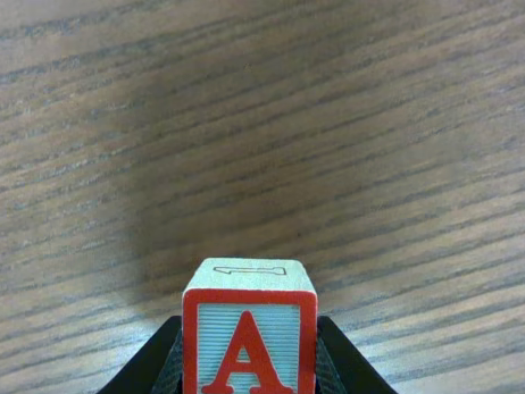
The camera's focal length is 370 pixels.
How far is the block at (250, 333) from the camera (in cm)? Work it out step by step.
Real span ~ 3.1 cm
Edges: (183, 333), (315, 333)
Span in pixels = 315 - 183 = 132 px
Distance from the camera = focal length * real span / span in pixels = 370 * 3.1 / 132 = 8.7 cm
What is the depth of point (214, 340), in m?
0.09
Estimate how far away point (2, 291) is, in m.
0.12
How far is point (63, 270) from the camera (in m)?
0.11
